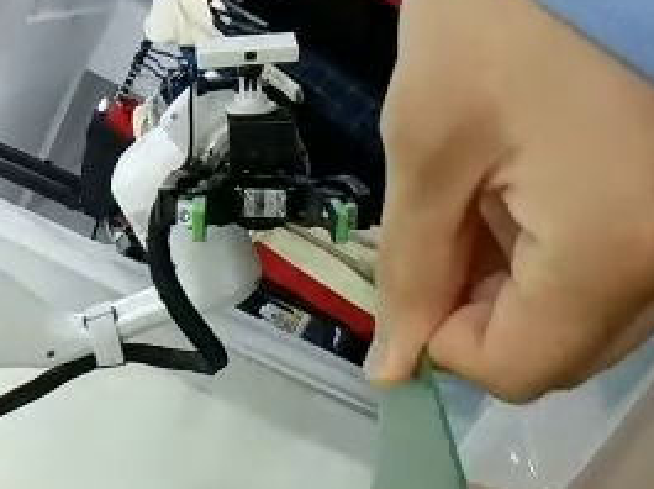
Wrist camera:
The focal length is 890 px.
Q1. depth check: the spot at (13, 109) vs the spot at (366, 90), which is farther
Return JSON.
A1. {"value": "spot at (13, 109)"}

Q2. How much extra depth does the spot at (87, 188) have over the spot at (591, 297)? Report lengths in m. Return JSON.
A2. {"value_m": 1.86}

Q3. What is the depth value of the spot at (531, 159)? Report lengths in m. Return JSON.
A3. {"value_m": 0.20}

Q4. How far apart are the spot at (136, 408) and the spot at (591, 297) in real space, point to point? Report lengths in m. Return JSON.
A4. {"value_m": 1.74}

